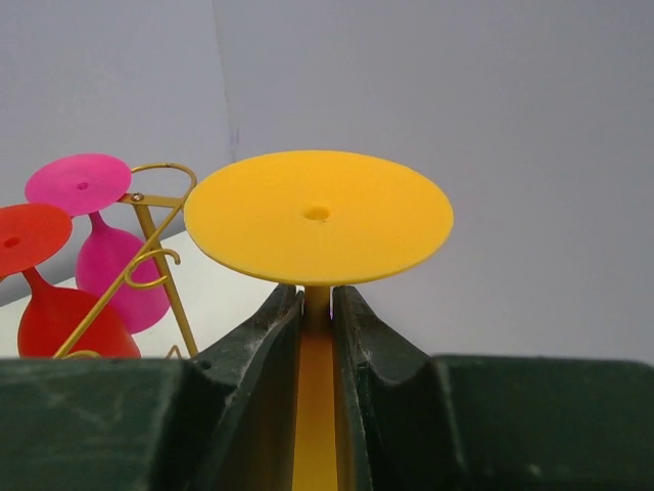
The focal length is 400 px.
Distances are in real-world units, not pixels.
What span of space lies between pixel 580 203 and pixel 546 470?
35.3 cm

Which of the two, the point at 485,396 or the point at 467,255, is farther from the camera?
the point at 467,255

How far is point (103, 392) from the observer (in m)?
0.032

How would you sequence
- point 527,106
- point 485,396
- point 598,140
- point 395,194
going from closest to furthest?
point 485,396
point 395,194
point 598,140
point 527,106

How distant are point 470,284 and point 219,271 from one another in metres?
0.436

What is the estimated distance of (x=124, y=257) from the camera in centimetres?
35.6

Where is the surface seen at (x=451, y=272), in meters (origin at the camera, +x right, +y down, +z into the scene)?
(0.147, 0.035, 0.466)

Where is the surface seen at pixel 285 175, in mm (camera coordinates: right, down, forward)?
(-12, -20, 122)

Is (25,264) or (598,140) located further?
(598,140)

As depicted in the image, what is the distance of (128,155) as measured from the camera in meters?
0.670

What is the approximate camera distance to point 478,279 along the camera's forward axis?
0.437m

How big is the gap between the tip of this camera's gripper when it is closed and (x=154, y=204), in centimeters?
20.9

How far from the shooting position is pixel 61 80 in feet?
1.809

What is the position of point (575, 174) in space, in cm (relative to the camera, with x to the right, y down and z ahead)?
(19.9, -5.4, 31.5)

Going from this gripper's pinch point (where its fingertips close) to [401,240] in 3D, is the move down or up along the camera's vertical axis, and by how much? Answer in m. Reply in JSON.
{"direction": "up", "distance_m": 0.019}

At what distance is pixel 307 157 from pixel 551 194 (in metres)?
0.284

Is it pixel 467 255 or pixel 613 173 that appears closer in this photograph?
pixel 613 173

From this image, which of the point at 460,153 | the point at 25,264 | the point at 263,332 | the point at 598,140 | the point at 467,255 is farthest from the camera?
the point at 467,255

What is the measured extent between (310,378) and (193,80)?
67.3 centimetres

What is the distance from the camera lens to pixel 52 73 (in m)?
0.540

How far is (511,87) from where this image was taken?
1.066 ft

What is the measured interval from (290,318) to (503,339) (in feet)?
1.339

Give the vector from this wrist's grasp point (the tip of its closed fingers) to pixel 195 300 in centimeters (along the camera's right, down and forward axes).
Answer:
(-20.9, 7.6, 50.8)

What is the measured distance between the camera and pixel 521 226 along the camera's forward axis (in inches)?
14.59

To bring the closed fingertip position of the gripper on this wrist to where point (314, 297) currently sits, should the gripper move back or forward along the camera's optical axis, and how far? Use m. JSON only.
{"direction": "back", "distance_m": 0.034}

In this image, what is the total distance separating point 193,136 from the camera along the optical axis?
28.74 inches

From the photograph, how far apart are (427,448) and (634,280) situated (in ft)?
1.202
